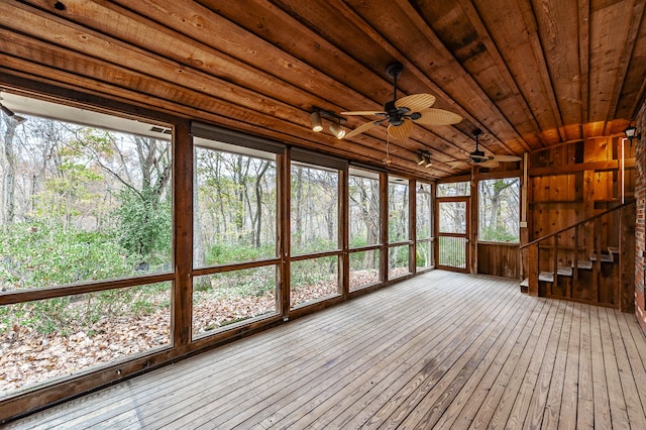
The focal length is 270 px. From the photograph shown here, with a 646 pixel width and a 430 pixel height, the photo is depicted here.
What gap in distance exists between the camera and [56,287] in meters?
2.30

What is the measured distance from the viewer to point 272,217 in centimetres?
522

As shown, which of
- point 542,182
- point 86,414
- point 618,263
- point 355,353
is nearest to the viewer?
point 86,414

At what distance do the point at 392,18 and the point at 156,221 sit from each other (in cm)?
374

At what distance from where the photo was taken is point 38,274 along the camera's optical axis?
2.81 metres

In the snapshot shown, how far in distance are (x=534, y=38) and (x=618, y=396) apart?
122 inches

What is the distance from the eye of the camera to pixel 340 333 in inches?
139

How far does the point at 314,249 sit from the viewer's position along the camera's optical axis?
6258mm

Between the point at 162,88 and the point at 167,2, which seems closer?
the point at 167,2

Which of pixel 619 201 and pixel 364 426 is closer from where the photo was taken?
pixel 364 426

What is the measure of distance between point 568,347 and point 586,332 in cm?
72

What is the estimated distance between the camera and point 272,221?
523 cm

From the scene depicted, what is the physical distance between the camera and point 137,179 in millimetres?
3898

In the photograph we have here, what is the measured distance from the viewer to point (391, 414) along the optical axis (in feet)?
6.77

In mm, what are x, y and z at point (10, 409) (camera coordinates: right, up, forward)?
(-2421, -1506, 2057)

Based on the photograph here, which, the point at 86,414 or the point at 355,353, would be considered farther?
the point at 355,353

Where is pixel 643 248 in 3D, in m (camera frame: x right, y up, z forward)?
(4.24, -0.45, 3.51)

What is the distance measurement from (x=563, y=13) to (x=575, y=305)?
475 cm

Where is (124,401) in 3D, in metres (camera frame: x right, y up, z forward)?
(-1.69, -1.59, 2.26)

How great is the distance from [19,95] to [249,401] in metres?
3.22

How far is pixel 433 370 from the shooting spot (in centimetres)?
264

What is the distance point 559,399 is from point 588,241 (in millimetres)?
4802

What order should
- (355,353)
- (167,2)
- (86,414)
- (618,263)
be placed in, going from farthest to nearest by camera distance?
1. (618,263)
2. (355,353)
3. (86,414)
4. (167,2)
